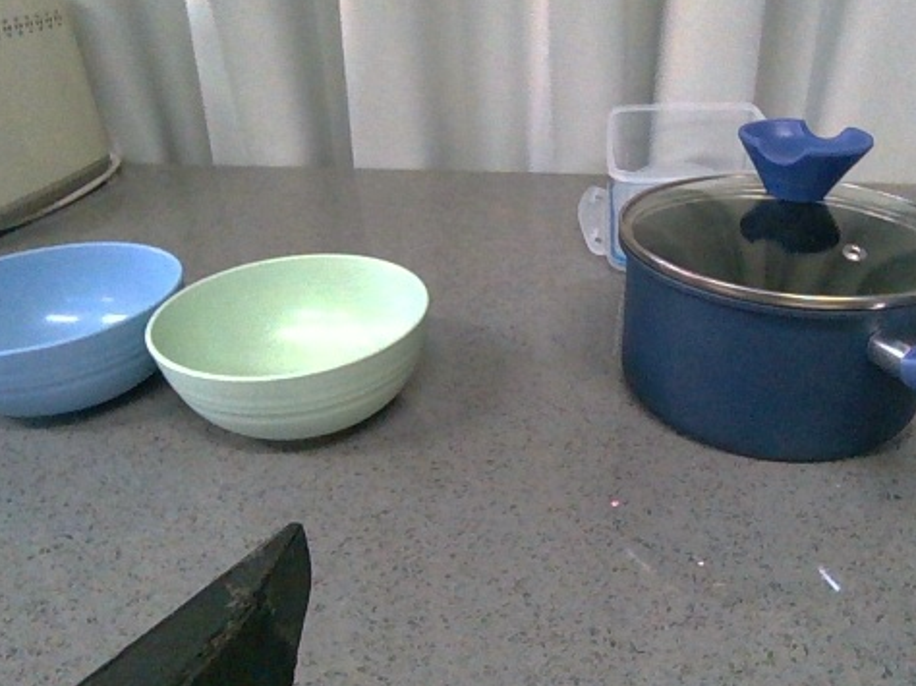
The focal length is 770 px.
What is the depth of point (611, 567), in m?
0.313
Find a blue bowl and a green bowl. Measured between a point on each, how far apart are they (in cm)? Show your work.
Blue bowl: at (35, 329), depth ≈ 45.4 cm
Green bowl: at (285, 348), depth ≈ 44.2 cm
Offset in the image plane ≈ 15.5 cm
Depth offset = 45.4 − 44.2 = 1.2 cm
Straight-line distance = √(offset in the image plane² + depth offset²) = √(15.5² + 1.2²) = 15.5 cm
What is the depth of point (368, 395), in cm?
36.7
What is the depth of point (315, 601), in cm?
29.7
